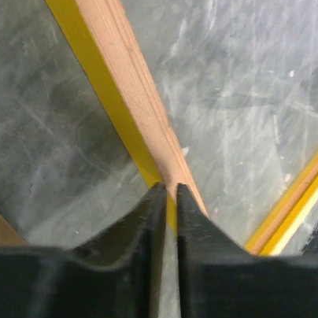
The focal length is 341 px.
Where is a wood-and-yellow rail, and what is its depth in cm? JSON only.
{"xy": [105, 53], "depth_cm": 11.8}
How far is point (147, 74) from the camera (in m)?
0.130
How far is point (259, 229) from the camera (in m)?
0.285
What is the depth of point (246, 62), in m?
0.203
